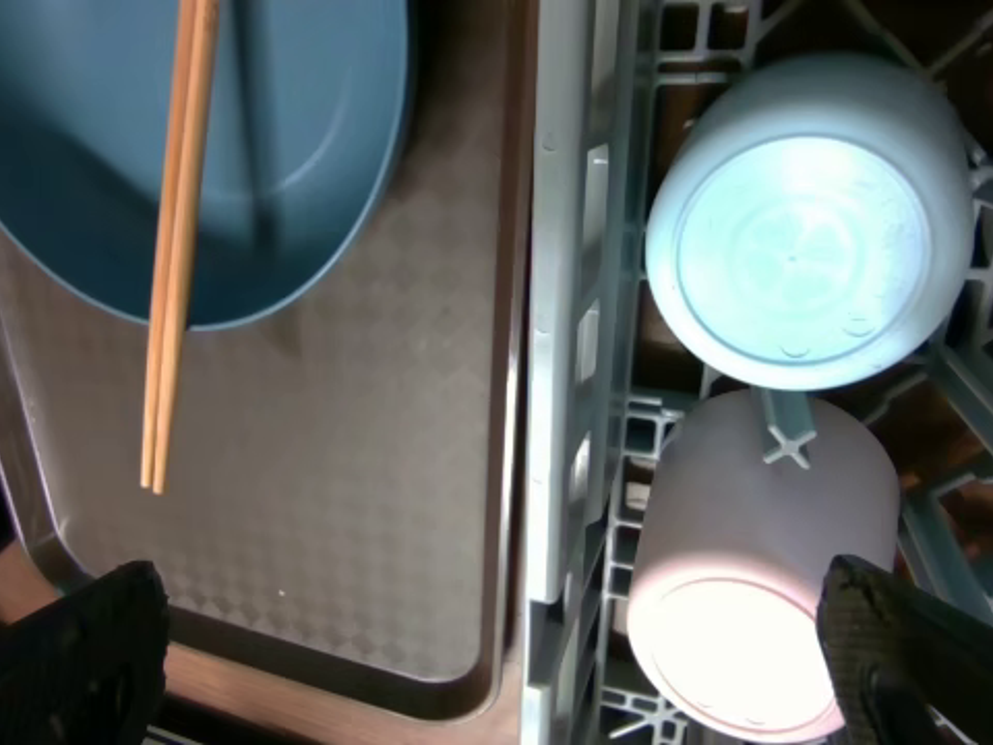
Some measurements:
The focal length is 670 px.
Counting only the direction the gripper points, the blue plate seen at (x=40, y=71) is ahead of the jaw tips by 22 centimeters.
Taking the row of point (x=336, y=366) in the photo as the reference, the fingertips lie below it.
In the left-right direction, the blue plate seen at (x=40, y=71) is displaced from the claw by 18 centimeters left.
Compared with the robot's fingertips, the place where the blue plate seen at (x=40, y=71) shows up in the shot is higher.
